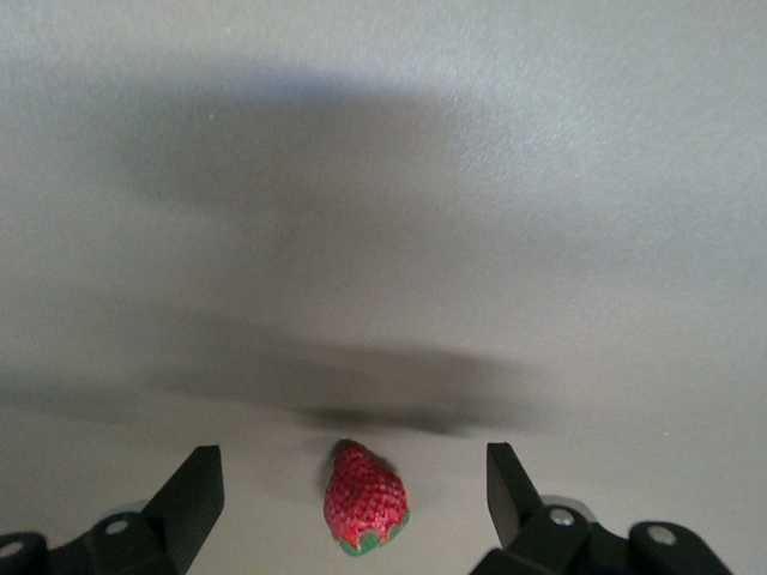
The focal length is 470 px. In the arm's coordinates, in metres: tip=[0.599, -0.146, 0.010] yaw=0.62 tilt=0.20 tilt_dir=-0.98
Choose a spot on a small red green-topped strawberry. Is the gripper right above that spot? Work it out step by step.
Small red green-topped strawberry: pixel (366, 497)
Going straight down, the gripper lands at: (358, 428)
Offset right in the picture ≈ 0.004 m
Offset up in the picture ≈ -0.017 m
Picture right, in the arm's axes = (cos(yaw), sin(yaw)) = (cos(0.62), sin(0.62)) = (0.814, 0.581)
Picture up, in the arm's axes = (-sin(yaw), cos(yaw)) = (-0.581, 0.814)
Move = offset right × picture right + offset up × picture up = 0.004 × (0.814, 0.581) + (-0.017) × (-0.581, 0.814) = (0.013, -0.012) m
Target = tip + move = (0.599, -0.146) + (0.013, -0.012) = (0.612, -0.158) m
Length of the move = √(0.013² + (-0.012)²) = 0.018 m
Lined up (within 0.02 m)? 0.018 < 0.02, so yes
